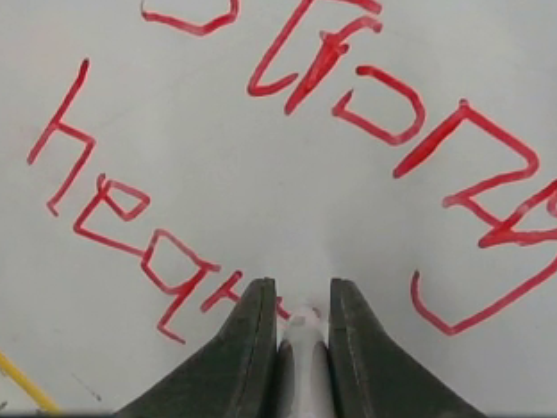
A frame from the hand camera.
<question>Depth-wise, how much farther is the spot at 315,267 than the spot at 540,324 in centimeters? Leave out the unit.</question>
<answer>2.6</answer>
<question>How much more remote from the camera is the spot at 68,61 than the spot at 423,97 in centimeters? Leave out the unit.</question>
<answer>4.7</answer>
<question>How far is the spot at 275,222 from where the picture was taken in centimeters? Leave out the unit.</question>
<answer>19.3</answer>
